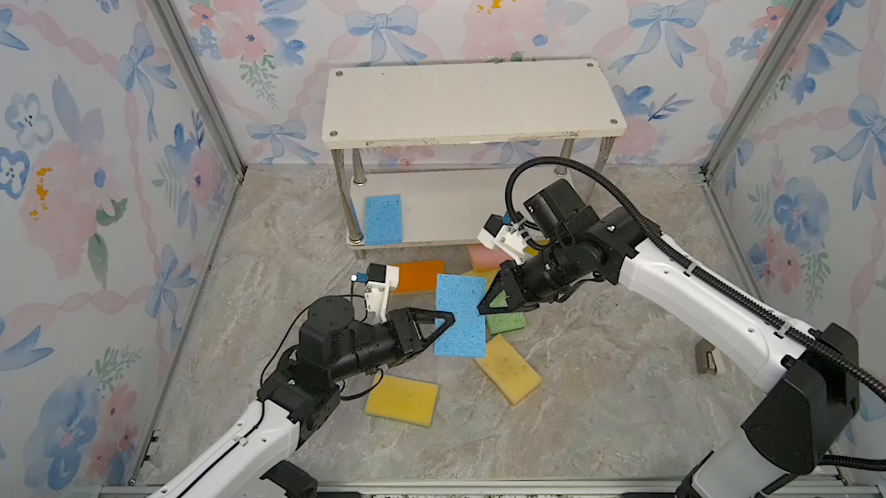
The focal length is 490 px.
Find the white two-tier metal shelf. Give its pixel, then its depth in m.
(514, 99), 0.856 m
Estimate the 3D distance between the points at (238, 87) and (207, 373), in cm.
59.8
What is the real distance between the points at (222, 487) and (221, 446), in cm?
4.4
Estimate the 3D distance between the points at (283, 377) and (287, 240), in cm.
52.2
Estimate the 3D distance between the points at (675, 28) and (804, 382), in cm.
77.9
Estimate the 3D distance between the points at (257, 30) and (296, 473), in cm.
80.7
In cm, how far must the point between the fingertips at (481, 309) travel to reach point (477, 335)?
4.0
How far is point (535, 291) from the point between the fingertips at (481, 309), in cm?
10.8
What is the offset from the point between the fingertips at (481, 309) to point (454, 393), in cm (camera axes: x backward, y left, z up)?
-13.3, 3.8, -17.3
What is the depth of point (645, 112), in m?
1.15
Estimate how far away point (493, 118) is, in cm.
82.3
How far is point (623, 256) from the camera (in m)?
0.55
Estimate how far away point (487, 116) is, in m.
0.82
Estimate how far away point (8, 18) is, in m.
0.60
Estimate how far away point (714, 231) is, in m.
1.12
